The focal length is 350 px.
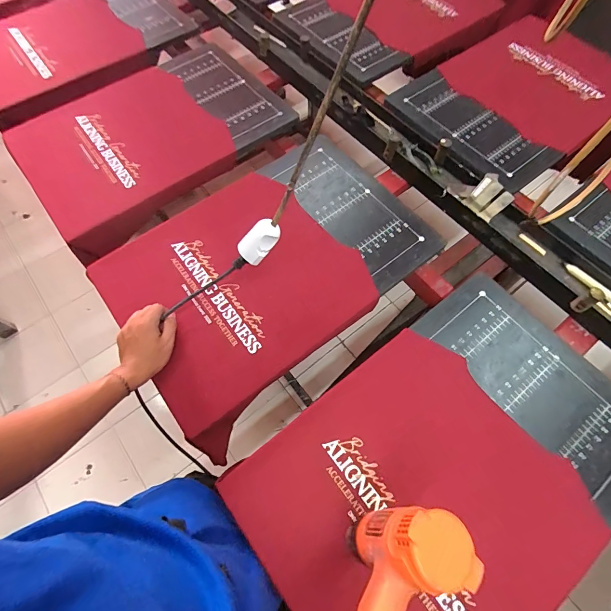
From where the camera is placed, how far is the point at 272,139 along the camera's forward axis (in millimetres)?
899

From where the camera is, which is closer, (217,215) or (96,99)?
(217,215)

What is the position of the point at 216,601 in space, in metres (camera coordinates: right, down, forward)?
(-0.088, 0.292, 0.349)

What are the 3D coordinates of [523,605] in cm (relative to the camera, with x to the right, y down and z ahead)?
(28.4, 39.1, 46.0)

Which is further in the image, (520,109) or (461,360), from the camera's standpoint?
(520,109)

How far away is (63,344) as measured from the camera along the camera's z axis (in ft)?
5.697

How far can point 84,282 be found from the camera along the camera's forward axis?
174.3 centimetres

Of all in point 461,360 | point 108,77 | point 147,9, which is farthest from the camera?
point 147,9

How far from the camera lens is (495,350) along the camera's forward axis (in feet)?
2.024

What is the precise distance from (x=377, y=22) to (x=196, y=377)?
1.257 meters

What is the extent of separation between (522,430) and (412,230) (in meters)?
0.408

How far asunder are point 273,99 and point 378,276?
2.164 ft

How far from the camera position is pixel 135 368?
0.559 meters

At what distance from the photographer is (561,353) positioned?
0.620 metres

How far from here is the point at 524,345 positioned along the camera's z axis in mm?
621

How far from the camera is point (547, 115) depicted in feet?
3.230

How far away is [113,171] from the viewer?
818mm

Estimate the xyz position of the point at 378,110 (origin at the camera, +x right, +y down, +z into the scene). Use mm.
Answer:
(202, -538, 972)

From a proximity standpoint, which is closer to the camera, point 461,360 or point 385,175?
point 461,360

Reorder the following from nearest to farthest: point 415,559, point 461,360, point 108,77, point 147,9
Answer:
point 415,559
point 461,360
point 108,77
point 147,9

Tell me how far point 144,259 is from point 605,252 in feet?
3.089

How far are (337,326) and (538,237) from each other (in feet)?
1.492

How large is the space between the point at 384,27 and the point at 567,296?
107.2cm
